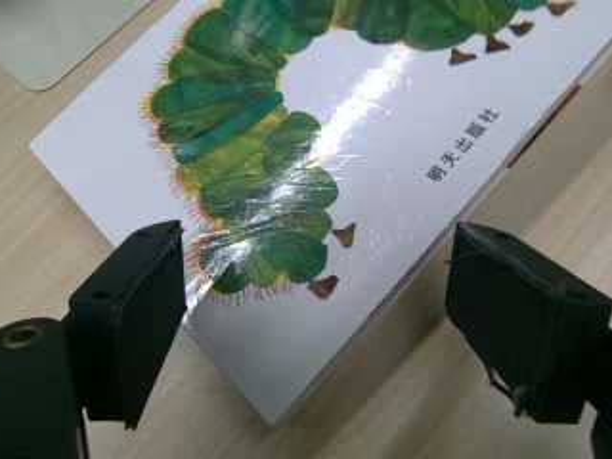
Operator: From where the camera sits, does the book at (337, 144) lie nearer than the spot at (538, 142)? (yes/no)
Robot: Yes
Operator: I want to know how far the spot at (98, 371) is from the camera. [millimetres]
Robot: It's 64 millimetres away.
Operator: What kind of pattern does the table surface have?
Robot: Light wood grain
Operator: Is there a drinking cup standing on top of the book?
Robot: No, there is no cup on the book.
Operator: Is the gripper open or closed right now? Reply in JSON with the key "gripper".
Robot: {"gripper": "open"}
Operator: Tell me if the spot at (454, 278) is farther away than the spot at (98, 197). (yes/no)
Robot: No
